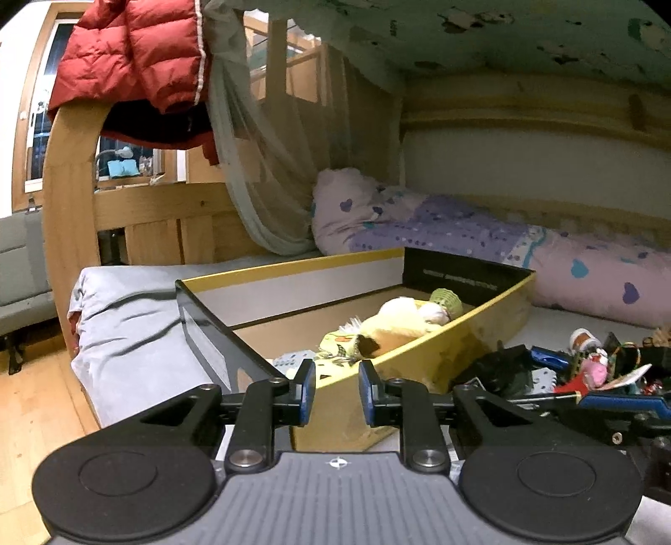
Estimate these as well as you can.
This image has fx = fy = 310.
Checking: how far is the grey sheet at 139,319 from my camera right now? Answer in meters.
The grey sheet at 139,319 sits about 0.450 m away.
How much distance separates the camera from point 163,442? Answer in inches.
Point 163,442 sits about 2.3 in away.
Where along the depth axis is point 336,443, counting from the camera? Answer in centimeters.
Close to 21.8 cm.
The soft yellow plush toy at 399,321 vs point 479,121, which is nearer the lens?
Going with the soft yellow plush toy at 399,321.
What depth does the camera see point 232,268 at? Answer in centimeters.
Around 75.2 cm.
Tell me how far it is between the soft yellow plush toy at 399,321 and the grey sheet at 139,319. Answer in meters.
Approximately 0.431 m.
